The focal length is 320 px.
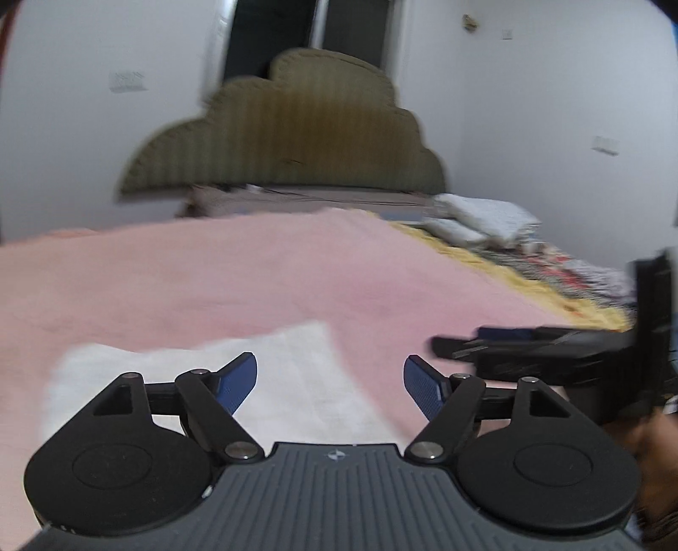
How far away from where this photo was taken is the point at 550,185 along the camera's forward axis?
4.973 ft

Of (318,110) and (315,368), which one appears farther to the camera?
(318,110)

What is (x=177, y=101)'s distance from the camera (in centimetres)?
115.1

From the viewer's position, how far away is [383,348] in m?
0.36

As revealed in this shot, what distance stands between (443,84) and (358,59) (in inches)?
28.51

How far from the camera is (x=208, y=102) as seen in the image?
1.21 m

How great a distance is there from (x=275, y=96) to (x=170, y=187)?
2.192ft

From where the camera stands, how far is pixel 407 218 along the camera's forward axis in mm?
1337

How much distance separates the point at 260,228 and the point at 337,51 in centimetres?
138.7

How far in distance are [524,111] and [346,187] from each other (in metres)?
1.30

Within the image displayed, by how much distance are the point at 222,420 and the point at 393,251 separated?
635 millimetres

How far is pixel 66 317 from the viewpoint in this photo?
29.5 centimetres

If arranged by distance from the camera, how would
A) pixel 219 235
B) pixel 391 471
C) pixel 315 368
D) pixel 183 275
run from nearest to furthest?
pixel 391 471 < pixel 315 368 < pixel 183 275 < pixel 219 235

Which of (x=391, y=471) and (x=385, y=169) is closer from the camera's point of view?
(x=391, y=471)

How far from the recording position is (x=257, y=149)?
1402 millimetres

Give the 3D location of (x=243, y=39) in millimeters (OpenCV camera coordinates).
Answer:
(-451, -1225, 1179)

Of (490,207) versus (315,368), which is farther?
(490,207)

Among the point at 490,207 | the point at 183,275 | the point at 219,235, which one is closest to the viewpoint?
the point at 183,275

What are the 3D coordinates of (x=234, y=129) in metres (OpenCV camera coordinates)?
(-0.469, -0.728, 1.303)

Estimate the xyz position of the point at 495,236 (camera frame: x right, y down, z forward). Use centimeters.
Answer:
(51.5, -15.4, 91.1)

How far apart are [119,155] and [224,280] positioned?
119.3 cm

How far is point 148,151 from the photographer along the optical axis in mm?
1158

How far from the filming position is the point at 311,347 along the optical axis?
33.3cm
